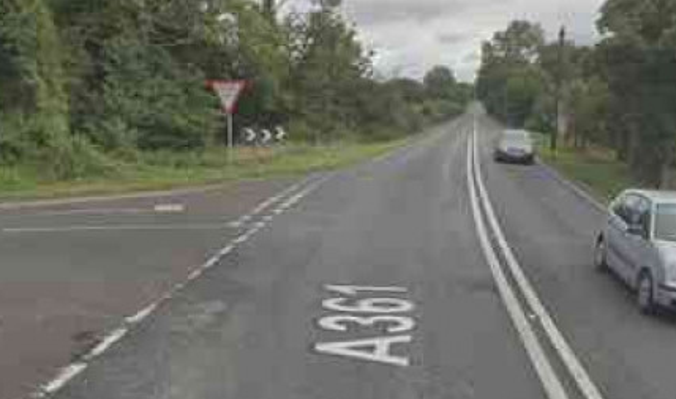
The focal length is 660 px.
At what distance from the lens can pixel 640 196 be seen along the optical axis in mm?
9861

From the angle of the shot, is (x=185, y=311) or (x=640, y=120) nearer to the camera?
(x=185, y=311)

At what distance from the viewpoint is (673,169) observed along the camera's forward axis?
69.9 feet

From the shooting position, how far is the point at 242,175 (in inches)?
1015

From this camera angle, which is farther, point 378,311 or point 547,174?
point 547,174

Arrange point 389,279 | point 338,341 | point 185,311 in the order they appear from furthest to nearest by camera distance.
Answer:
point 389,279, point 185,311, point 338,341

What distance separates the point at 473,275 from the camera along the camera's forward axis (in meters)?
10.3

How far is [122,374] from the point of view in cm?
633

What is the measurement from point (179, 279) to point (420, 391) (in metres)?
5.27

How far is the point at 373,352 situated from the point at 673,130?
19.0 metres

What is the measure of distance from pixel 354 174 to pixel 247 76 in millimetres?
9199

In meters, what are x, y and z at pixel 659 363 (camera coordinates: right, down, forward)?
(3.43, 1.74, 6.44)

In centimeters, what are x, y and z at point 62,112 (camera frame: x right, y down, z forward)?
(-887, -270, 2459)

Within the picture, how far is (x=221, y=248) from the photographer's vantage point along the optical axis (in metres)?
12.5

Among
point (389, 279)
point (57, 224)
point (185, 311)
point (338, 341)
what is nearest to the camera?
point (338, 341)

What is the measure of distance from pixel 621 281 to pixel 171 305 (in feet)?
21.5

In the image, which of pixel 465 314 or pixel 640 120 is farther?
pixel 640 120

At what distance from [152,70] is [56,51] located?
4.66m

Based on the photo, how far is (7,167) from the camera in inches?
874

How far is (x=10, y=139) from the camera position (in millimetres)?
23043

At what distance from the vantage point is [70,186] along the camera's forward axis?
70.0ft

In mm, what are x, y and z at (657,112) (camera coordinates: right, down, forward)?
(11308, -3080, 22220)

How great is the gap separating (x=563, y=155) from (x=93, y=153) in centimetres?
2864
